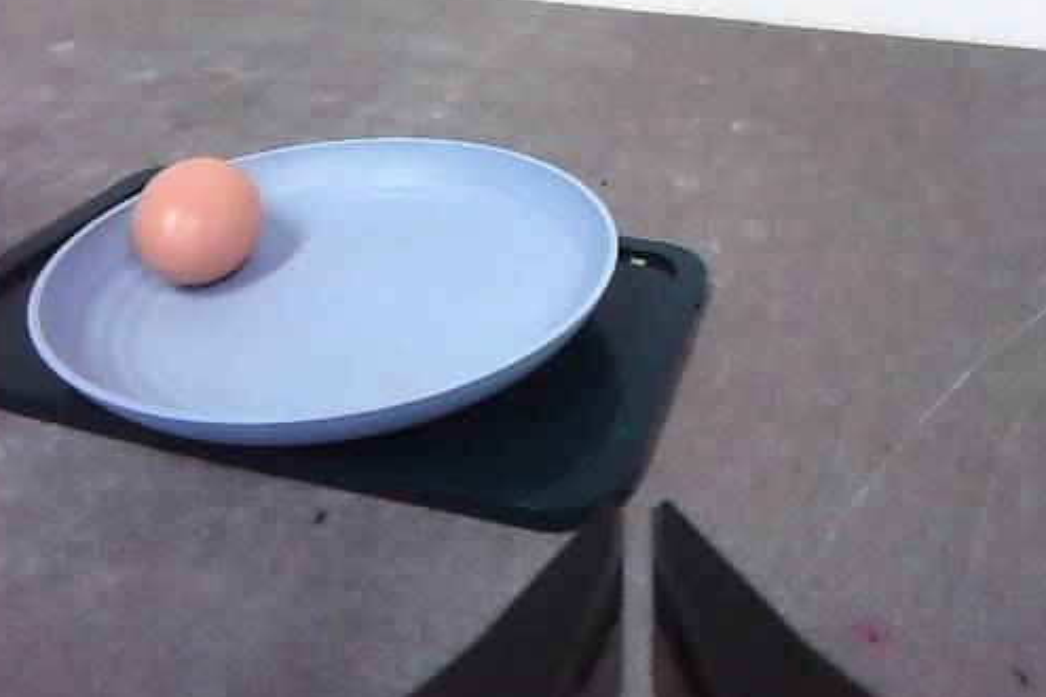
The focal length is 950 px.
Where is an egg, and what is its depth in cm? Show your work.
Pixel: (199, 210)
Edges: (197, 159), (197, 284)
Size in pixels = 284 - 159 = 125 px
Real size: about 4.9 cm
Distance from the camera = focal length * real size / size in pixels = 950 * 4.9 / 125 = 37.2 cm
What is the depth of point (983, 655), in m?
0.25
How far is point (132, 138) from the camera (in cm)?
48.5
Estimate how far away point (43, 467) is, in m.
0.29
